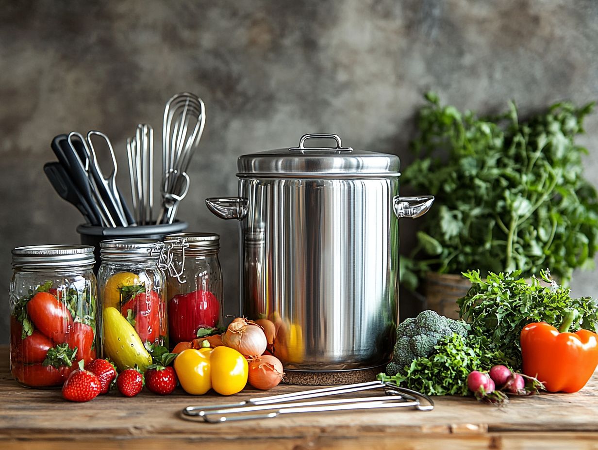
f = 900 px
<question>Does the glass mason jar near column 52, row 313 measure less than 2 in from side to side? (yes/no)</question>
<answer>no</answer>
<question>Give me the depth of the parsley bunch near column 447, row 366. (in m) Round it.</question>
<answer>0.93 m</answer>
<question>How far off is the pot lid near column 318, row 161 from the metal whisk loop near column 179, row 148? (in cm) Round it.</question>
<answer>34 cm</answer>
